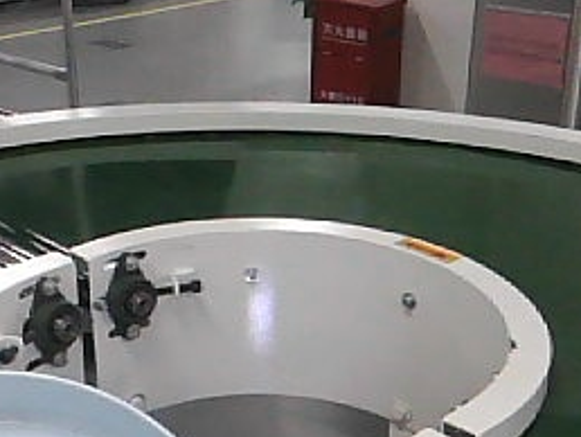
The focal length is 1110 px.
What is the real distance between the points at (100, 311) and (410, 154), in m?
0.711
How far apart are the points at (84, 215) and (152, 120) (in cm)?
36.7
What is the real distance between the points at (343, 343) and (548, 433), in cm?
41.4
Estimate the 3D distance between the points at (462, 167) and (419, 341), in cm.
53.9
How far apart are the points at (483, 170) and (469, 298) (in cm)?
60.1
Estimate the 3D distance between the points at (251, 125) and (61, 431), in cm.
148.5
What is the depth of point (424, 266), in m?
1.255
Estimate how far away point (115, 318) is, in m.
1.298
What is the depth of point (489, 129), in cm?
173.6
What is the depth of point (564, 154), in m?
1.677
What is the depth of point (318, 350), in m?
1.386
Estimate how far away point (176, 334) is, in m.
1.367
